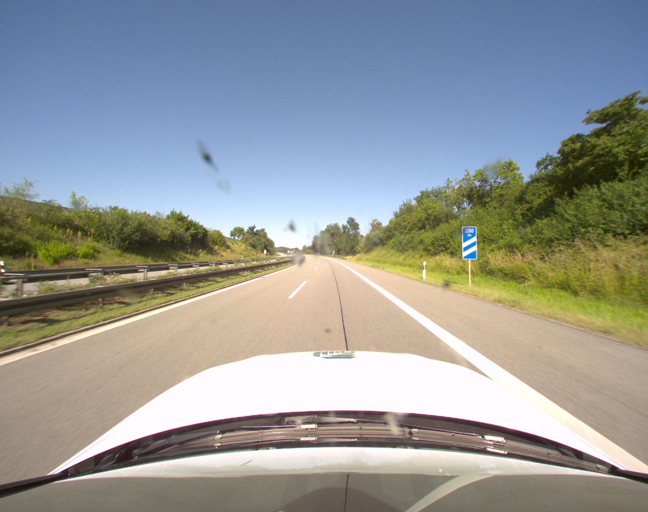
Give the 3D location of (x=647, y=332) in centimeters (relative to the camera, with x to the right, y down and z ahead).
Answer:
(576, 134, 446)

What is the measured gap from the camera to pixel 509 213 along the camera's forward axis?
17.6m

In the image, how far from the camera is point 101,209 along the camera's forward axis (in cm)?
3011

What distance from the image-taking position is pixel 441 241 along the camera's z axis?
77.6ft

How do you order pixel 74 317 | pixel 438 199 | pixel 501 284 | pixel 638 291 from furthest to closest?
pixel 438 199
pixel 501 284
pixel 638 291
pixel 74 317

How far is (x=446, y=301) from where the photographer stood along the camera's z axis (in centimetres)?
784

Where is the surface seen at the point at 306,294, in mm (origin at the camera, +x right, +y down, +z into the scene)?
(-647, 1463, 10004)

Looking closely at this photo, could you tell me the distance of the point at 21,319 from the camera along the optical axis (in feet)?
18.2

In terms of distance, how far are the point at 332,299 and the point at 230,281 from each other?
7814mm

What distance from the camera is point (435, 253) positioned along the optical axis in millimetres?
25187

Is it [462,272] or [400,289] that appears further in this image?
[462,272]

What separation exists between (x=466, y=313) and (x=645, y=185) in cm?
995

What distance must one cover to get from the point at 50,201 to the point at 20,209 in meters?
2.56

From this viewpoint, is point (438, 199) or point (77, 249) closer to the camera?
point (77, 249)

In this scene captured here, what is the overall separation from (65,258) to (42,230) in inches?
120

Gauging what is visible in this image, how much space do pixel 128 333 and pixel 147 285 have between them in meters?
3.45

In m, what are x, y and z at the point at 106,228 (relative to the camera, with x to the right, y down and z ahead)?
(-24.31, -3.02, 29.76)

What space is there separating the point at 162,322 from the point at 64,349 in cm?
181

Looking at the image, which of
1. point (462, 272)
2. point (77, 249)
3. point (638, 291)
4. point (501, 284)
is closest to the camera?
point (638, 291)

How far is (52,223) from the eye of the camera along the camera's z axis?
26.0m

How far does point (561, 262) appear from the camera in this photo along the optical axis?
9416 mm

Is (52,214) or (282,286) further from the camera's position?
(52,214)

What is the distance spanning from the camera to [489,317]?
5841mm
